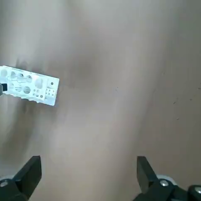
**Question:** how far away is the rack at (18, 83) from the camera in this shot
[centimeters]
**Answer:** About 51.9 centimeters

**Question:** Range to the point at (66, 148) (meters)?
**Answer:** About 0.586 meters

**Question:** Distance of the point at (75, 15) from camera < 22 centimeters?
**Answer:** Nope

